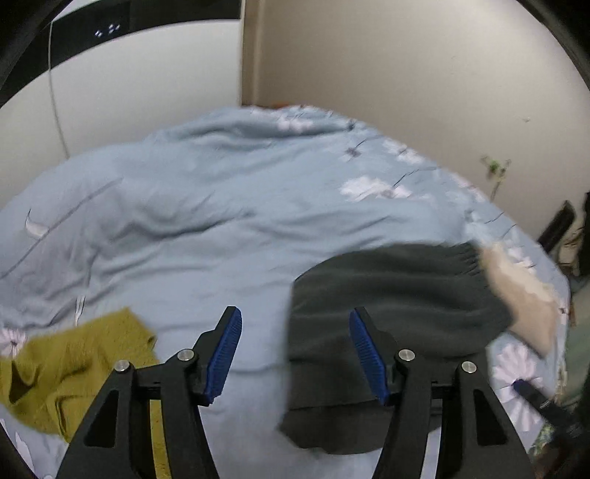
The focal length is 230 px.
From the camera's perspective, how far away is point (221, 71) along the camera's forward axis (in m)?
0.901

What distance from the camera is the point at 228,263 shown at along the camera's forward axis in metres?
0.356

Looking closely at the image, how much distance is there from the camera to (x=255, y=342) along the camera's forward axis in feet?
0.911

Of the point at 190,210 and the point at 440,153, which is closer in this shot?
the point at 190,210

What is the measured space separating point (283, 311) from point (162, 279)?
20.7 cm

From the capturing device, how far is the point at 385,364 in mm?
69

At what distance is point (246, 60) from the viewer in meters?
2.050

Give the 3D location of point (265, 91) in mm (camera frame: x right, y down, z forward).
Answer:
(-338, -1991, 2277)

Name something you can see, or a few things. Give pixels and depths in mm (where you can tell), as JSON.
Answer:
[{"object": "dark grey fleece garment", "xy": [390, 294]}, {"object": "olive-yellow garment", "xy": [70, 364]}, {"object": "blue flowered bedcover", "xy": [207, 220], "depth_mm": 382}, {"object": "plain wall", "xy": [405, 74], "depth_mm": 1202}]

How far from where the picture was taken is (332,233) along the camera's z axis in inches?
13.59

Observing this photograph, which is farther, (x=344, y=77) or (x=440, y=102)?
(x=344, y=77)

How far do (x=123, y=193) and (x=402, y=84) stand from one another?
195.8 centimetres

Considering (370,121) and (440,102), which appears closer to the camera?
(440,102)

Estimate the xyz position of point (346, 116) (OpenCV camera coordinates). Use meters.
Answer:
(0.494, -1.282, 1.813)

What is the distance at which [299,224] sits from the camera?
364 millimetres

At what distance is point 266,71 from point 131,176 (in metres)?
2.703

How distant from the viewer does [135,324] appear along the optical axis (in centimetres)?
25.9

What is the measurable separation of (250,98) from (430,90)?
7.251 feet
